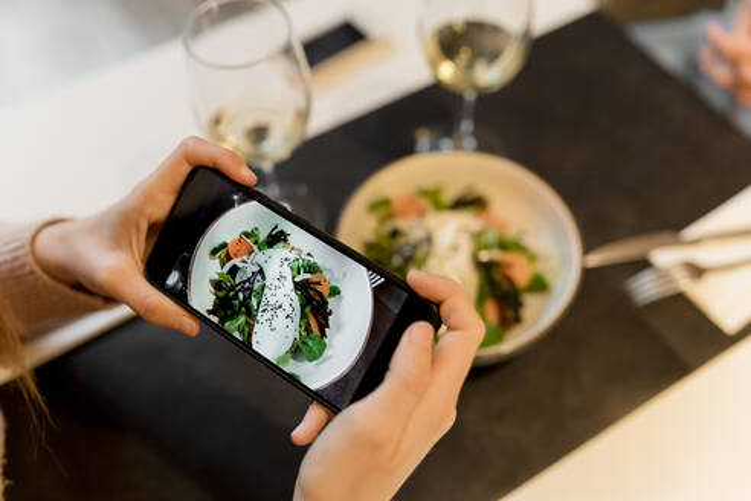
* **the surface at (676, 408)/the smartphone at (283, 289) closer to camera:** the smartphone at (283, 289)
* **the surface at (235, 20)/the black phone case at (315, 234) closer to camera:** the black phone case at (315, 234)
* **the surface at (176, 316)/the surface at (724, 167) closer to camera:** the surface at (176, 316)
* **point-to-point distance the smartphone at (283, 289)–the surface at (724, 167):** 13 in
